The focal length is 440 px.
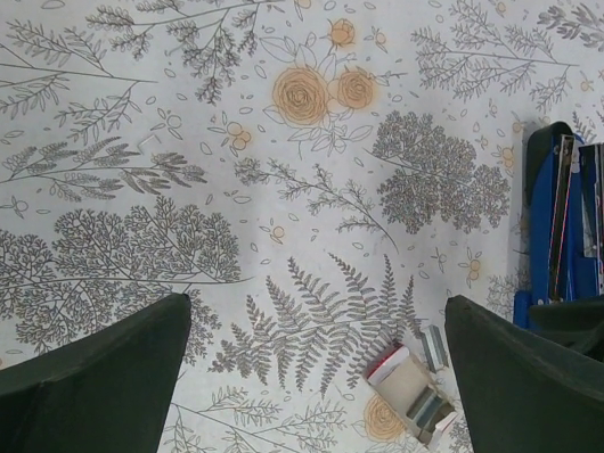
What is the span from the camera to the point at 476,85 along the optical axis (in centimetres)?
34.7

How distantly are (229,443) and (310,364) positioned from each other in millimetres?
73

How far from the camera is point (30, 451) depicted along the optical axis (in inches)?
2.76

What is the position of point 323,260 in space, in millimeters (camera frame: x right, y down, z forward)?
(15, 23, 307)

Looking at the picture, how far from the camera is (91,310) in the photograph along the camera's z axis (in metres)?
0.263

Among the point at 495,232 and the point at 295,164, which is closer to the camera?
the point at 295,164

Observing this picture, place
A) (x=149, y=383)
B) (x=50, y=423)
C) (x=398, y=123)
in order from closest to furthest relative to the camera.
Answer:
(x=50, y=423) → (x=149, y=383) → (x=398, y=123)

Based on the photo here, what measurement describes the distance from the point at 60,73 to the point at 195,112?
2.96 inches

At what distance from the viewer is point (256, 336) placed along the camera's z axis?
29.2 cm

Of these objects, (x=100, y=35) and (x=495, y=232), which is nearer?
(x=100, y=35)

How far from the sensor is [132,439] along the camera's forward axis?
10.6 cm

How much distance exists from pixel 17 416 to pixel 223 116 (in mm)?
241

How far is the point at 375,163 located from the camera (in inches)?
12.58

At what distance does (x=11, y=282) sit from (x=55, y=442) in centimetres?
21.2

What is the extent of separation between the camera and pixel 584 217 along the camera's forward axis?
0.356 metres

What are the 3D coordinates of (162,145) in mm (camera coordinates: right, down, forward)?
(-84, -49, 276)

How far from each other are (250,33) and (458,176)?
18.4 cm

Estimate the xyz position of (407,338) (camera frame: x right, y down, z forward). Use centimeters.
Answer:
(7.9, 8.4, 32.6)

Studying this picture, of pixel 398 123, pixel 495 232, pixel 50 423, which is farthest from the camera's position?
pixel 495 232

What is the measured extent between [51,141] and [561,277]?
14.59 inches

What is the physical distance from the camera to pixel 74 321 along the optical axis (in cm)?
26.1

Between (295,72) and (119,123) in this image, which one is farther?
(295,72)

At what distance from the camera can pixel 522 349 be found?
0.092 meters
